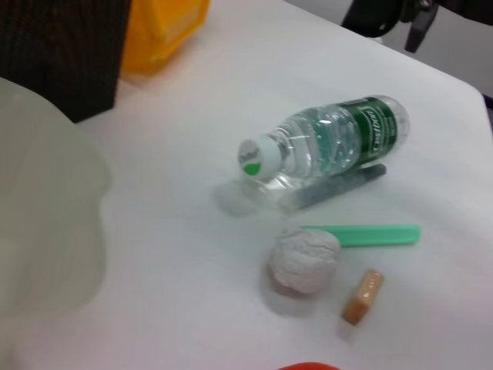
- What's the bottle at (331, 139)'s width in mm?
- 56 millimetres
